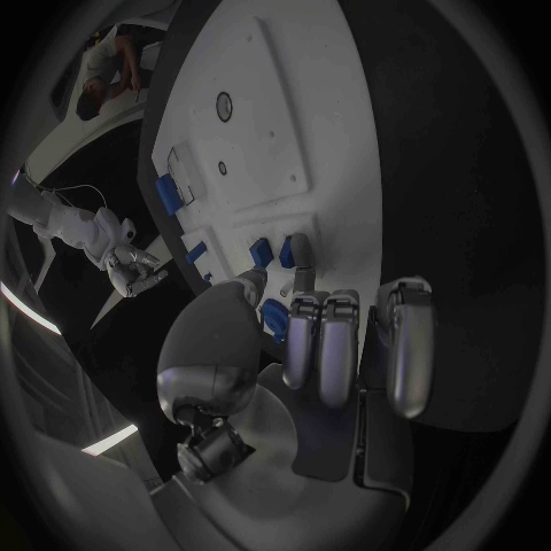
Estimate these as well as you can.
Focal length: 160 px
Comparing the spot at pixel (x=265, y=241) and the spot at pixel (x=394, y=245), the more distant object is the spot at pixel (x=265, y=241).
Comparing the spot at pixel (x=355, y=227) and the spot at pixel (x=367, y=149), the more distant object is the spot at pixel (x=355, y=227).
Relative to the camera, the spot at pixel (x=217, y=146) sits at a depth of 12.9 cm.
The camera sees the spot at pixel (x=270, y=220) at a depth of 14.7 cm.
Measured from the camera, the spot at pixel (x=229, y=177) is 14.3 cm away.
